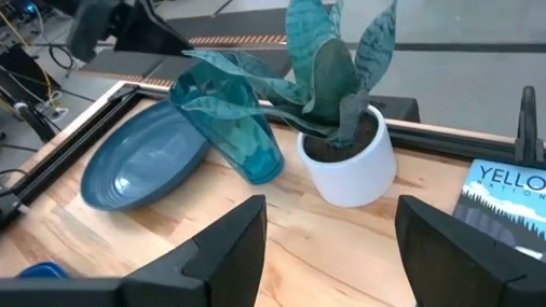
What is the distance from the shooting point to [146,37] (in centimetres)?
36.8

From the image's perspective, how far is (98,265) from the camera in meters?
0.503

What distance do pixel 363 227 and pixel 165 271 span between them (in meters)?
0.335

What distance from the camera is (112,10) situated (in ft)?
0.989

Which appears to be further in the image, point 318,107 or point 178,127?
point 178,127

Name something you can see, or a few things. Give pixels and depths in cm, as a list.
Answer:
- white plant pot [349, 157]: 35.4 cm

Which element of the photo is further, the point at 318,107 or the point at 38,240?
the point at 38,240

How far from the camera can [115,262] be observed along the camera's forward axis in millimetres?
494

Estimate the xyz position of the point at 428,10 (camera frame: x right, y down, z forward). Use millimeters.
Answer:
(1045, -961, 2272)

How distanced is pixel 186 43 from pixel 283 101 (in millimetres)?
139

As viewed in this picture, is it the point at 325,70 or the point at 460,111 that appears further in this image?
the point at 460,111

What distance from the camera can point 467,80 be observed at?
5.534 ft

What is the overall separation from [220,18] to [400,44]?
7.349 ft

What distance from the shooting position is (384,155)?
0.361m

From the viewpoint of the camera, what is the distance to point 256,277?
0.098 metres

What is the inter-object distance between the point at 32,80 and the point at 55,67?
4.027 feet

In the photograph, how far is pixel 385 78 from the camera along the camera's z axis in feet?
6.490

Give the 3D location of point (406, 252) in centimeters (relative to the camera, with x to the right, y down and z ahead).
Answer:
(3.8, 2.8, 9.7)
